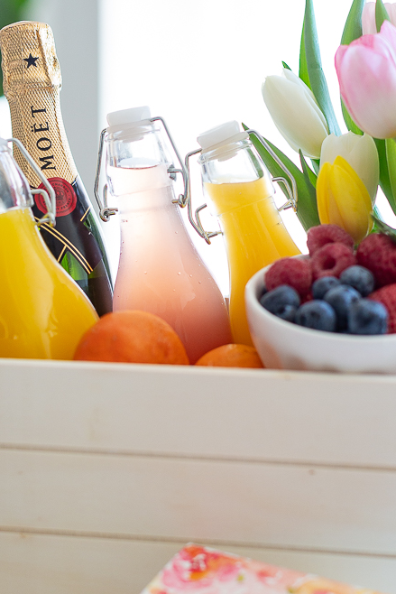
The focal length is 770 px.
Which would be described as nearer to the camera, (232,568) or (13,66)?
(232,568)

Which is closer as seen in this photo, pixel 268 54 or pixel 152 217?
pixel 152 217

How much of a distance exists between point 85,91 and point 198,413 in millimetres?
1361

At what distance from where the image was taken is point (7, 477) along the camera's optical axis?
1.58 feet

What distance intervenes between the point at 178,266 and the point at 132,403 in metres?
0.19

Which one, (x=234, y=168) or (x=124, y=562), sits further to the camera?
(x=234, y=168)

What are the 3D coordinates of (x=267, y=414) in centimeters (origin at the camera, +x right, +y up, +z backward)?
(4, -7, -45)

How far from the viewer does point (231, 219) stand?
61 centimetres

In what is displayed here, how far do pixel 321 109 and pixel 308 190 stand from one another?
69 mm

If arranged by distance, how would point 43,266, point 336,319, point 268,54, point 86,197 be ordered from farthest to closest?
1. point 268,54
2. point 86,197
3. point 43,266
4. point 336,319

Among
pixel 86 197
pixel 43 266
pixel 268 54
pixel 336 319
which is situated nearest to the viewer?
pixel 336 319

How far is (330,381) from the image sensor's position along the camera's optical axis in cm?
44

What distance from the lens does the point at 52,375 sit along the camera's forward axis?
46 centimetres

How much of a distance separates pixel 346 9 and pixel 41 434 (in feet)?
3.84

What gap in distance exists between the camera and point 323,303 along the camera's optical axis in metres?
0.43

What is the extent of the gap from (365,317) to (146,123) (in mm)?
266

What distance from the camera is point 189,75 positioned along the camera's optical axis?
5.40 feet

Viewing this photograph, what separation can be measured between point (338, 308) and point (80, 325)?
0.70 ft

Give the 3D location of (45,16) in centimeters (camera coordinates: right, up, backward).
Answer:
(-34, 62, -167)

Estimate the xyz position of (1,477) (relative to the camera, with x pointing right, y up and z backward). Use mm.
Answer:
(-122, -112, -481)

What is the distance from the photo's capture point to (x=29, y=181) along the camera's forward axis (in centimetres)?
67

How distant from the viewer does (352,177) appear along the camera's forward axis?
549 mm

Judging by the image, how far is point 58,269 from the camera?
58 centimetres
